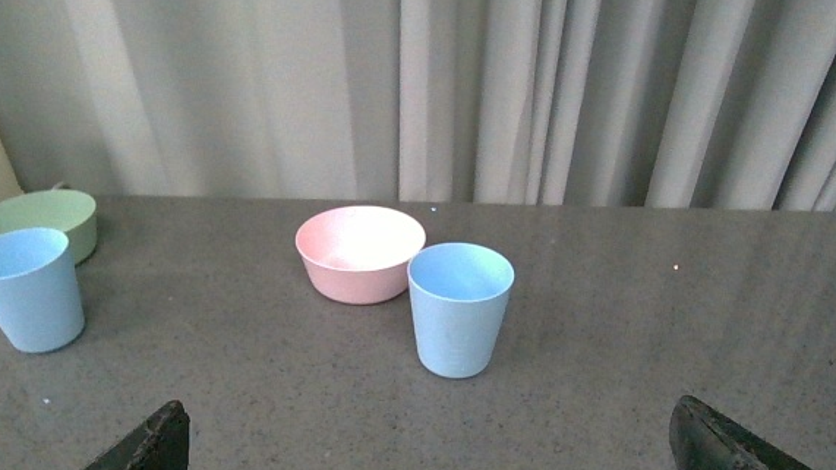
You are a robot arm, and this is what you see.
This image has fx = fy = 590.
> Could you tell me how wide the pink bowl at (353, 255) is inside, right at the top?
114 mm.
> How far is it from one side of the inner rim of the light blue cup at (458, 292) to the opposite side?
72 mm.
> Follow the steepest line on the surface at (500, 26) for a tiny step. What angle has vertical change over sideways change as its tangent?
86°.
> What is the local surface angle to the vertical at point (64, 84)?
4°.
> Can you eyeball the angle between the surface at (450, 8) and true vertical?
2°.
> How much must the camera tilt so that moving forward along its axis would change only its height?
62°.
